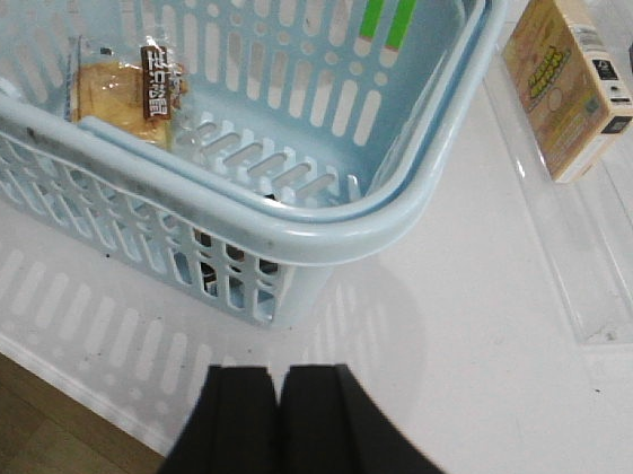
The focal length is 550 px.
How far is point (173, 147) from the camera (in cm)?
45.5
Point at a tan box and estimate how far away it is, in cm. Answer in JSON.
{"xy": [573, 96], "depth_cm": 43.8}
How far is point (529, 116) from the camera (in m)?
0.49
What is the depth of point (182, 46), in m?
0.45
